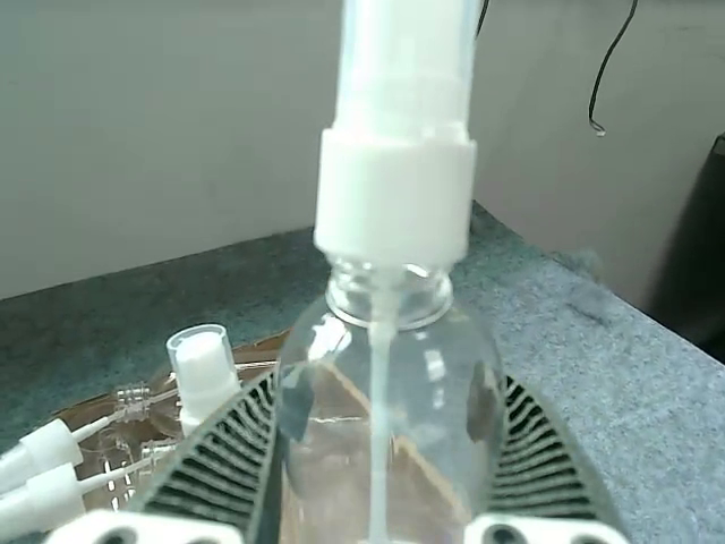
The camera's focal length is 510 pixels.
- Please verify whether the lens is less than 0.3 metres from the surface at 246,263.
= no
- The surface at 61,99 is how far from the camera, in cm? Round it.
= 35
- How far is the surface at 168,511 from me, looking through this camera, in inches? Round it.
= 3
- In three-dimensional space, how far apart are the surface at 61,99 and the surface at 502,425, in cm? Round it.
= 37
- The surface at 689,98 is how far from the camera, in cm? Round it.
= 75
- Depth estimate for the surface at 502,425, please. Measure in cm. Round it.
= 10
